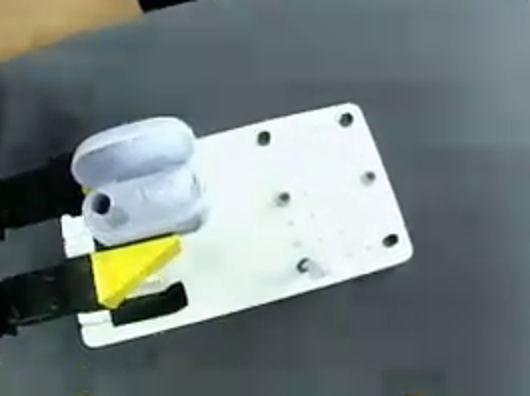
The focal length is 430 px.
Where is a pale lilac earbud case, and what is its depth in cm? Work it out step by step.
Position in the image: (135, 177)
Opposite edges: (131, 123), (150, 236)
Size in pixels = √((150 - 131)² + (236 - 123)²) = 115 px
Actual size ≈ 4.3 cm
Distance = focal length · actual size / size in pixels = 430 · 4.3 / 115 = 16.1 cm
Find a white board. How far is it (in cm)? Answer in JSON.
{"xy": [307, 223], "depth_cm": 36.2}
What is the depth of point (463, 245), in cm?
37.0
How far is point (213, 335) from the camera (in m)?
0.350
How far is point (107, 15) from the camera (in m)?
1.287
